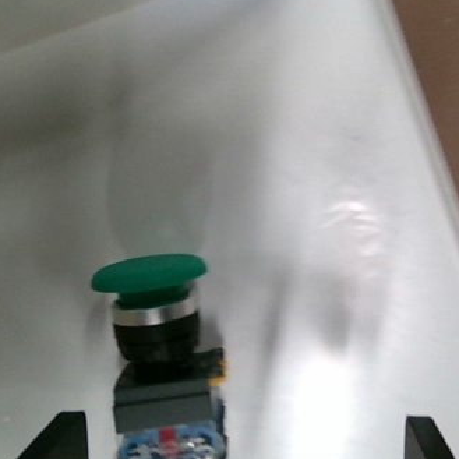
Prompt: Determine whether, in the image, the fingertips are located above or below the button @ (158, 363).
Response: Below.

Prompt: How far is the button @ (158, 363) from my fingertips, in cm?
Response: 4.2 centimetres.

